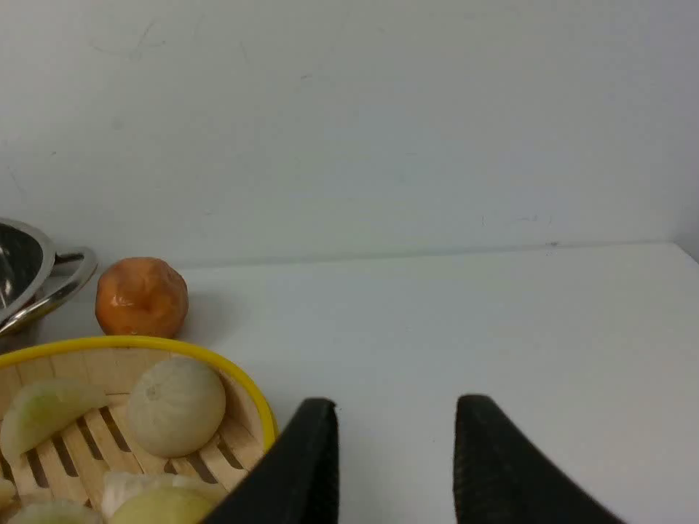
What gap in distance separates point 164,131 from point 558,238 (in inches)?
13.23

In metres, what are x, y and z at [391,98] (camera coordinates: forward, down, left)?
(0.511, -0.126, -0.032)

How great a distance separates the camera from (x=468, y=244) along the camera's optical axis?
22.17 inches

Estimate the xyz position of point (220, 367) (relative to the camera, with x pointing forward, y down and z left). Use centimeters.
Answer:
(33.9, 5.4, 6.6)

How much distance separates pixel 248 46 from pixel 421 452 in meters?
0.324

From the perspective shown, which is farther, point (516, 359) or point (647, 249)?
point (647, 249)

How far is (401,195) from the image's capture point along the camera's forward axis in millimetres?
546

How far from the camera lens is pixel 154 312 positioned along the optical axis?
0.411 m

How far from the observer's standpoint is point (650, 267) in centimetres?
50.9

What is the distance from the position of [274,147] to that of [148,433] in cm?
27.1

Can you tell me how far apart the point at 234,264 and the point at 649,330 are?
1.081 ft

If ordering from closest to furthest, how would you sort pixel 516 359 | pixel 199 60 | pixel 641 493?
pixel 641 493 < pixel 516 359 < pixel 199 60

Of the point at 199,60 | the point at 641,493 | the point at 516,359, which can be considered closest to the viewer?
the point at 641,493

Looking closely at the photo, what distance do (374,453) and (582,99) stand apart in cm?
32.7

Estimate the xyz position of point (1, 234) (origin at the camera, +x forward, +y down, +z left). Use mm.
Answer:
(474, -19, 246)

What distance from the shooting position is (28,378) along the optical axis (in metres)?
0.368

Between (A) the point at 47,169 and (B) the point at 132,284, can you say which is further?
(A) the point at 47,169

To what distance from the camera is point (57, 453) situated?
0.345 metres

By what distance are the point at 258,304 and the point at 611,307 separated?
0.827ft

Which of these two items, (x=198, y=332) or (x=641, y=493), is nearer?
(x=641, y=493)

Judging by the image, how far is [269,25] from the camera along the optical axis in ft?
1.610

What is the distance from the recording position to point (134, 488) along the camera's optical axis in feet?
0.954

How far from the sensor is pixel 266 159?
534 millimetres
